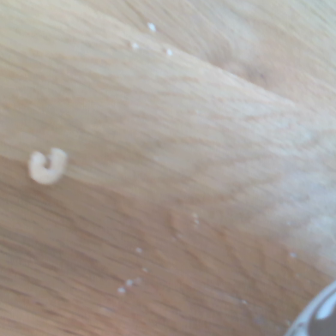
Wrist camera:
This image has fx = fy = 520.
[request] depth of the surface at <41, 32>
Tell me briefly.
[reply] The z-distance from the camera to the surface at <41, 32> is 14.2 cm.
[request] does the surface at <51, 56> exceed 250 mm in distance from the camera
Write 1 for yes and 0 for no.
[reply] 0
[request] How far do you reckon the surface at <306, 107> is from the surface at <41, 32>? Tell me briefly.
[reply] As the crow flies, the surface at <306, 107> to the surface at <41, 32> is 9.6 cm.
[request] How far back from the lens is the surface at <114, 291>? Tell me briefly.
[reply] The surface at <114, 291> appears at a camera distance of 13.9 cm.
